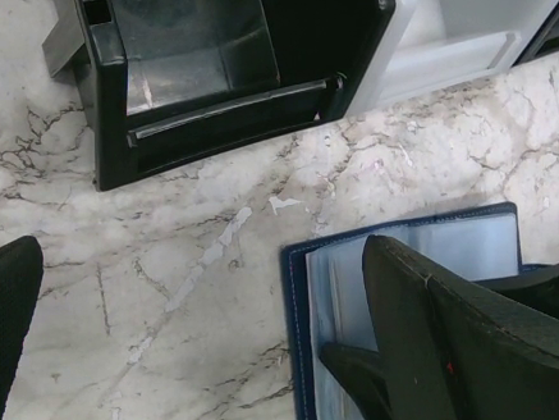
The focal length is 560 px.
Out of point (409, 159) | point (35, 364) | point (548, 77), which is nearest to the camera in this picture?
point (35, 364)

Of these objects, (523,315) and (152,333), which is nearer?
(523,315)

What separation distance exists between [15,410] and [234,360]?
0.331 feet

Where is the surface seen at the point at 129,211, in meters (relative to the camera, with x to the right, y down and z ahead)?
(-0.067, 0.001, 0.244)

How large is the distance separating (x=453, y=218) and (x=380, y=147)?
0.207ft

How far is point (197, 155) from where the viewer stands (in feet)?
0.740

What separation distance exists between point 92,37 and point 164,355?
154mm

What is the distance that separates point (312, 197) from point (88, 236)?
11.7cm

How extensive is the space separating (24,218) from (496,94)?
0.959ft

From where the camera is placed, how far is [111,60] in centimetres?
16.0

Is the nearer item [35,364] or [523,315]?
[523,315]

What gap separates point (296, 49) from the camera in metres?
0.259

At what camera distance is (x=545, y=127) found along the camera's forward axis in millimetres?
389

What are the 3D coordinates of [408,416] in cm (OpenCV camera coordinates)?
(2.7, 4.3, 12.1)

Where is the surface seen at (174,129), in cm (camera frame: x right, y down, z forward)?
(-4.0, -3.0, 20.8)

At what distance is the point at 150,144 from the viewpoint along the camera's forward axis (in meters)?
0.204

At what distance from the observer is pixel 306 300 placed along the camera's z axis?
289 mm

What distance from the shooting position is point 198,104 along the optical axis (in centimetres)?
25.5

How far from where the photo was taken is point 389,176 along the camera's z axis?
320mm

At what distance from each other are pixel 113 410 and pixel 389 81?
0.639 ft

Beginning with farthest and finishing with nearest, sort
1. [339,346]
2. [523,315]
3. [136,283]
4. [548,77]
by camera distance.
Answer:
1. [548,77]
2. [339,346]
3. [136,283]
4. [523,315]

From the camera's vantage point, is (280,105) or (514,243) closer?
(280,105)

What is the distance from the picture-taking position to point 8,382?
0.124 metres
